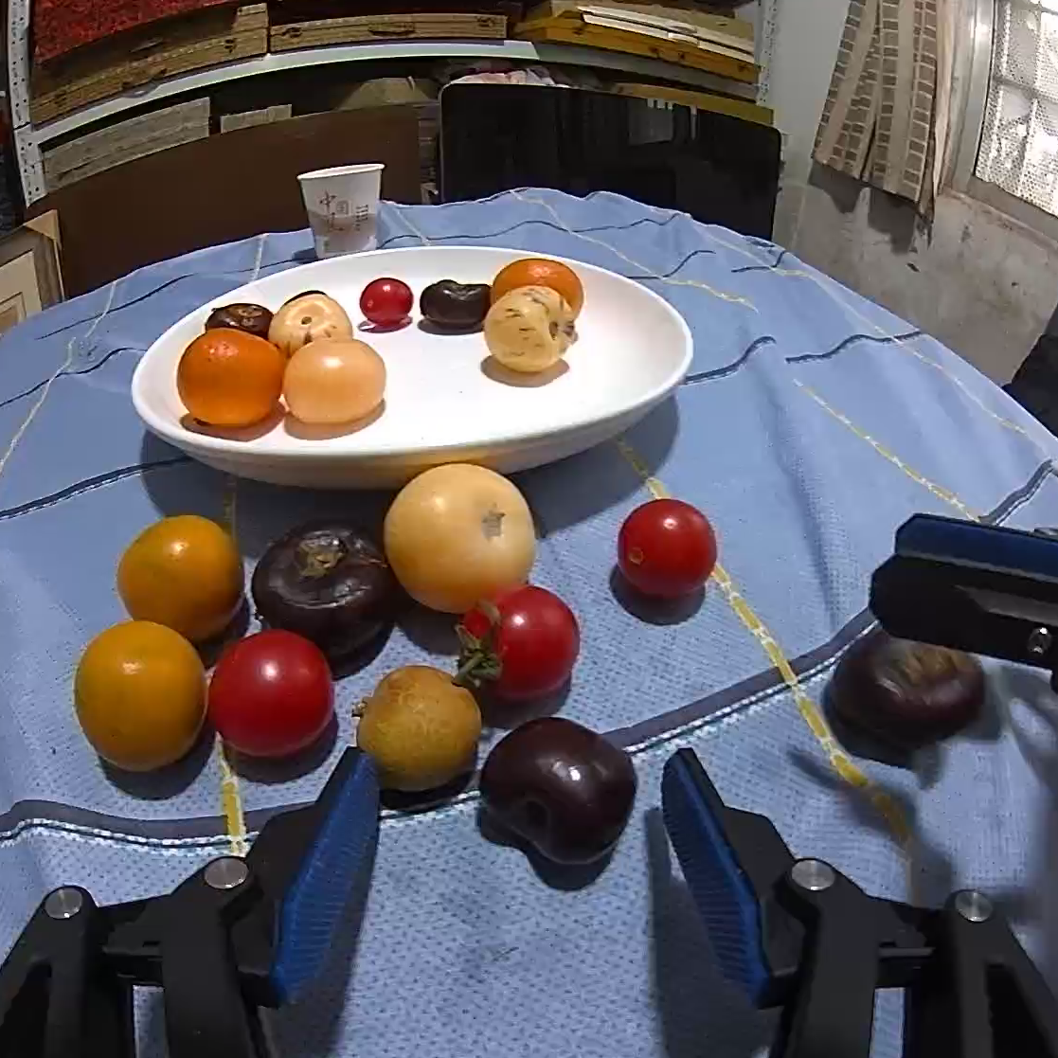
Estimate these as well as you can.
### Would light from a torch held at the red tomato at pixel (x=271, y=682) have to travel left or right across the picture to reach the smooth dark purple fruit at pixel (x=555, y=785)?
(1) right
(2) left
(1)

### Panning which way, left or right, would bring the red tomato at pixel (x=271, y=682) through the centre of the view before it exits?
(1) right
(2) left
(2)

